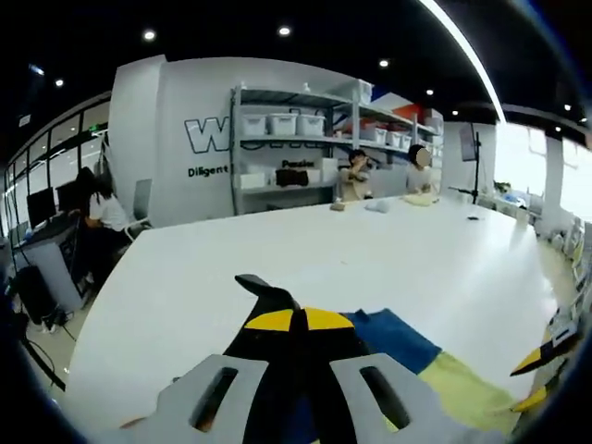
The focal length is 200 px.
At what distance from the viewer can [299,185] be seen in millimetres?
2180

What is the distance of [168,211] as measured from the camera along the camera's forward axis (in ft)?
6.912

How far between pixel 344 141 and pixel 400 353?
2436 millimetres

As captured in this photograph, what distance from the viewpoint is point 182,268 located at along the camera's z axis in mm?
472

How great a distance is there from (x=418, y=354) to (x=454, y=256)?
1.446ft

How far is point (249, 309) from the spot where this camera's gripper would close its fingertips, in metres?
0.274

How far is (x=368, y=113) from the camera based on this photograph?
2579 millimetres

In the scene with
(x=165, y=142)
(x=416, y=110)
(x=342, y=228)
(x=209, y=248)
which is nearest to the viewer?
(x=209, y=248)

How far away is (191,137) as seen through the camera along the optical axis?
2034mm

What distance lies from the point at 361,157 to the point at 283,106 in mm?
1296

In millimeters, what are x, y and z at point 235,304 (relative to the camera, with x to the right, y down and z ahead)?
(-132, 168, 360)

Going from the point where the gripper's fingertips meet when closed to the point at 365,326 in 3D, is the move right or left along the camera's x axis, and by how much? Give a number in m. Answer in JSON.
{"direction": "right", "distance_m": 0.115}

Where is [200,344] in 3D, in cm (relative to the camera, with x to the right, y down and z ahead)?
(-16.8, 20.6, 25.2)

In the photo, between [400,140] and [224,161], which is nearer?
[224,161]

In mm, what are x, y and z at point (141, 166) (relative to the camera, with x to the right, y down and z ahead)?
(-1820, -644, 1647)

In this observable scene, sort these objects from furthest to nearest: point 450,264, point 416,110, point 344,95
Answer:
point 416,110
point 344,95
point 450,264

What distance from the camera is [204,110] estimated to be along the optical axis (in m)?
2.004

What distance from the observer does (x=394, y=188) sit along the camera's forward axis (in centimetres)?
145.1

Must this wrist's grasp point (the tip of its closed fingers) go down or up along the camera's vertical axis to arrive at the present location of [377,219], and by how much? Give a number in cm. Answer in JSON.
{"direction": "up", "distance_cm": 6.2}

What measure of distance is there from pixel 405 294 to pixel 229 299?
1.255ft

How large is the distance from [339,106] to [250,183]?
1.750 metres

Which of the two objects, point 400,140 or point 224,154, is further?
point 400,140

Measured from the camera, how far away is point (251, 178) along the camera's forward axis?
1951mm

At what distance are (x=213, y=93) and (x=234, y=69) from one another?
468mm

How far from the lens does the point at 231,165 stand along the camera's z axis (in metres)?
2.384

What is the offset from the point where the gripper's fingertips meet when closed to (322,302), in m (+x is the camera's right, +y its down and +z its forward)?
(0.047, 0.111, 0.250)

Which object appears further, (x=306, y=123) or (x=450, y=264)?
(x=306, y=123)
